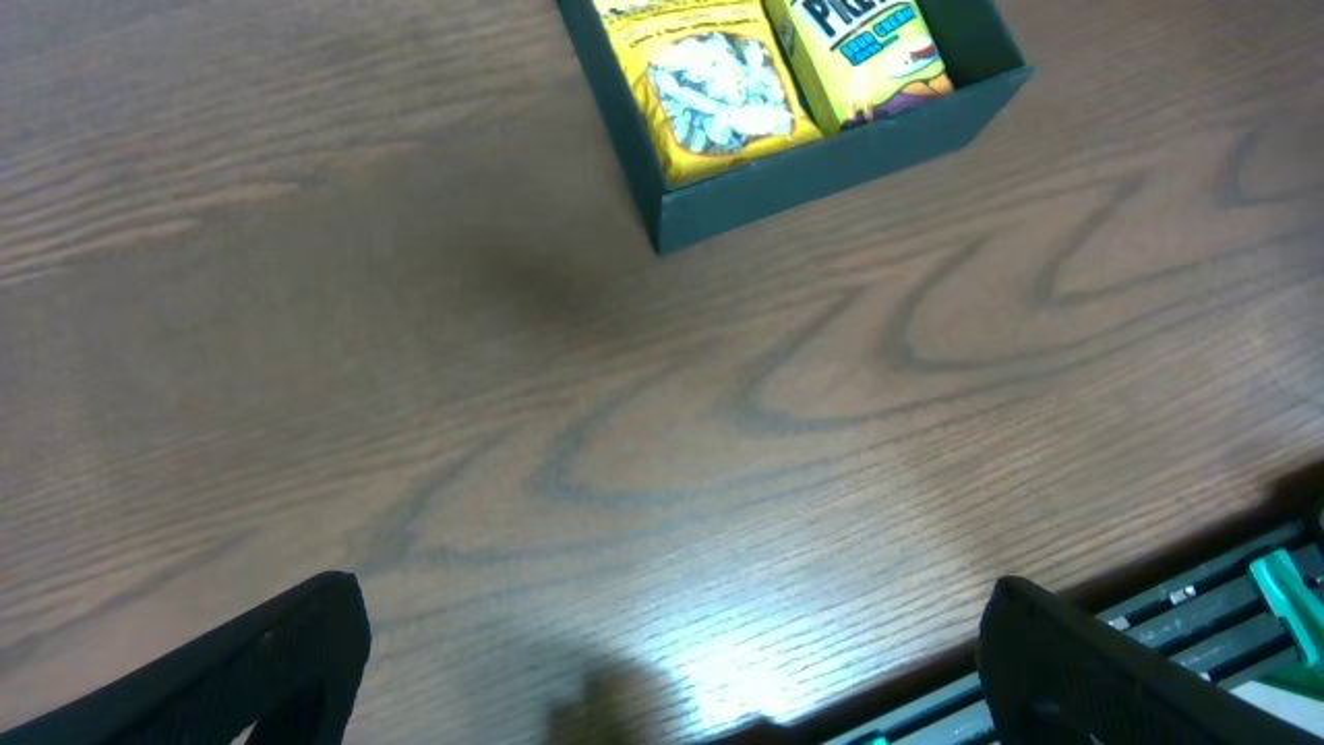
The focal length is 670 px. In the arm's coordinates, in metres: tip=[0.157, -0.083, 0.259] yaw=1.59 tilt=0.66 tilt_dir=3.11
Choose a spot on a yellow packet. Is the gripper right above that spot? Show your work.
Yellow packet: pixel (696, 48)
Spot straight below the gripper: (646, 538)
Error right in the image ≈ 0.024 m
Error up in the image ≈ 0.267 m
Image right, in the arm's axes = (cos(yaw), sin(yaw)) = (cos(1.59), sin(1.59)) = (-0.019, 1.000)
Image up, in the arm's axes = (-sin(yaw), cos(yaw)) = (-1.000, -0.019)
Move = error right × image right + error up × image up = 0.024 × (-0.019, 1.000) + 0.267 × (-1.000, -0.019) = (-0.267, 0.019) m
Target = tip + move = (0.157, -0.083) + (-0.267, 0.019) = (-0.110, -0.064) m
Distance to move = √((-0.267)² + 0.019²) = 0.268 m
Lined up (within 0.02 m)? 0.268 ≥ 0.02, so no
